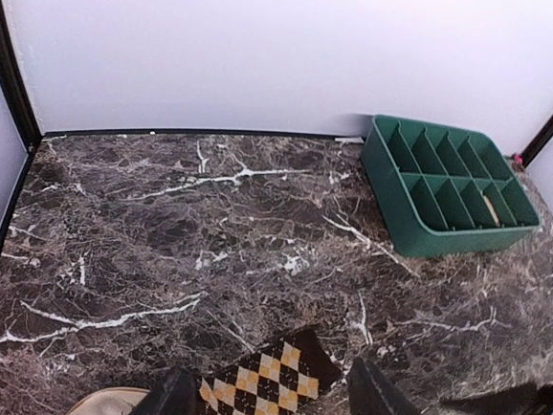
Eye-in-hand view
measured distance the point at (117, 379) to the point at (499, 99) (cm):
83.9
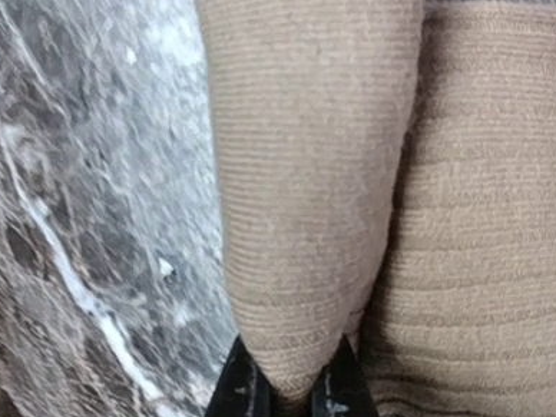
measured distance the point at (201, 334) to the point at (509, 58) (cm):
8.4
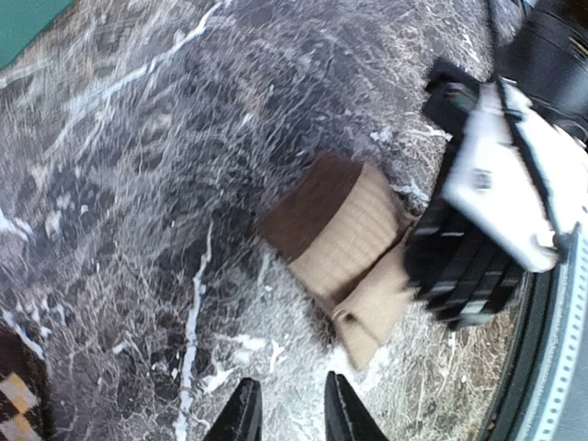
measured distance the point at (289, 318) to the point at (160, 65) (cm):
18.5
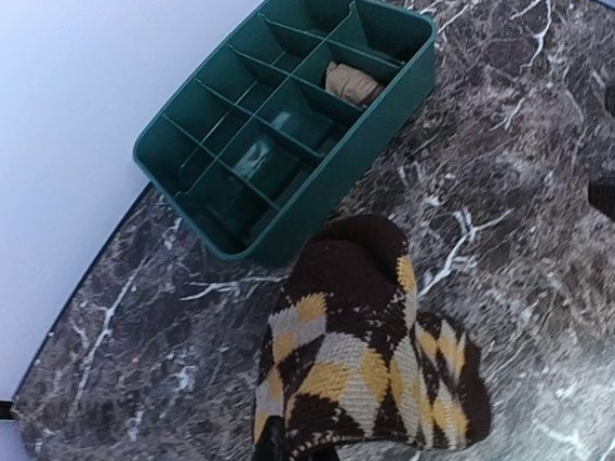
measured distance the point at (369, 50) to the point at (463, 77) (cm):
12.4
